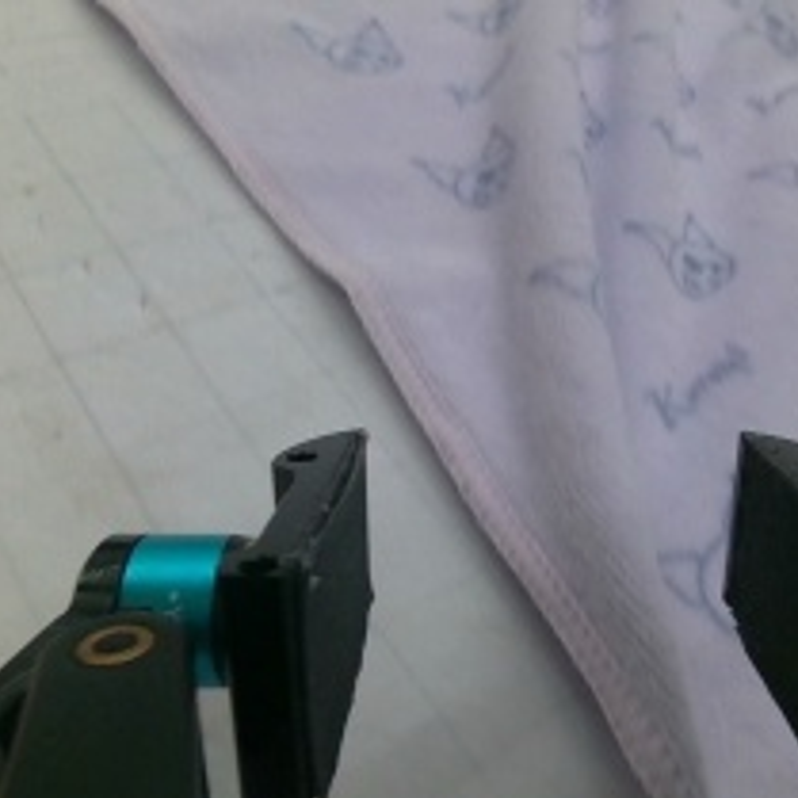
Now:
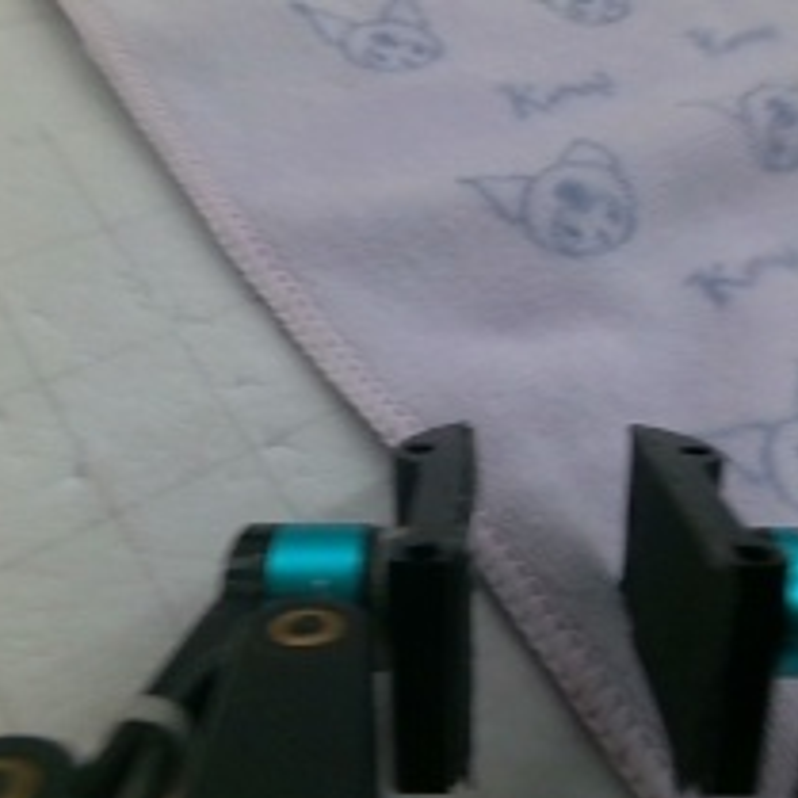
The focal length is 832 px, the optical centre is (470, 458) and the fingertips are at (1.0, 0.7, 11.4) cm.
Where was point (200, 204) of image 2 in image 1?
[224, 150]
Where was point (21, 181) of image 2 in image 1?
[96, 129]
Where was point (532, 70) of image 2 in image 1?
[464, 73]
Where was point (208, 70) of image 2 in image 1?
[230, 67]
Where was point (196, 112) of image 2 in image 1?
[222, 93]
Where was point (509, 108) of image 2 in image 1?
[453, 102]
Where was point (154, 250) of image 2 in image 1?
[192, 177]
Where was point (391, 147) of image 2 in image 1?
[365, 123]
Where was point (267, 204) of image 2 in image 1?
[274, 154]
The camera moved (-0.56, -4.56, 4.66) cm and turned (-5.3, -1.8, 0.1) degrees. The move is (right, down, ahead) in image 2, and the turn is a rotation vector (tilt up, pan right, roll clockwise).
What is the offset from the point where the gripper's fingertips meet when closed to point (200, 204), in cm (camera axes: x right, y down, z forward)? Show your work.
Match in image 1: (224, 150)
Lens distortion: small
Corrected for the turn = (224, 150) rotated by (5.3, 1.8, -0.1) degrees = (242, 63)
Disparity in y = 63 − 204 = -141 px
Pixels from centre = 63 − 458 = -395 px
Depth = (focal length × move down − pixels from centre × move ahead) / disparity = (832 × (-4.56) − (-395) × 4.66) / (-141) = (-3793.92 − (-1840.7)) / (-141) = -1953.22 / (-141) = 13.9 cm
Right of the camera = (x − centre x) × depth / focal length = (200 − 470) × 13.9 / 832 = -4.5 cm
Down from the camera = (y − centre y) × depth / focal length = (204 − 458) × 13.9 / 832 = -4.2 cm
From the fingertips = (right, down, depth) − fingertips = (-4.5, -4.2, 13.9) − (1.0, 0.7, 11.4) = (-5.5, -4.9, 2.5) cm
Between the fingers? no
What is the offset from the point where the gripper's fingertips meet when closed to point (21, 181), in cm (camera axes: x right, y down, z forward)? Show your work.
Match in image 1: (96, 129)
Lens distortion: small
Corrected for the turn = (96, 129) rotated by (5.3, 1.8, -0.1) degrees = (111, 42)
Disparity in y = 42 − 181 = -139 px
Pixels from centre = 42 − 458 = -416 px
Depth = (focal length × move down − pixels from centre × move ahead) / disparity = (832 × (-4.56) − (-416) × 4.66) / (-139) = (-3793.92 − (-1938.56)) / (-139) = -1855.36 / (-139) = 13.3 cm
Right of the camera = (x − centre x) × depth / focal length = (21 − 470) × 13.3 / 832 = -7.2 cm
Down from the camera = (y − centre y) × depth / focal length = (181 − 458) × 13.3 / 832 = -4.4 cm
From the fingertips = (right, down, depth) − fingertips = (-7.2, -4.4, 13.3) − (1.0, 0.7, 11.4) = (-8.2, -5.1, 1.9) cm
Between the fingers? no
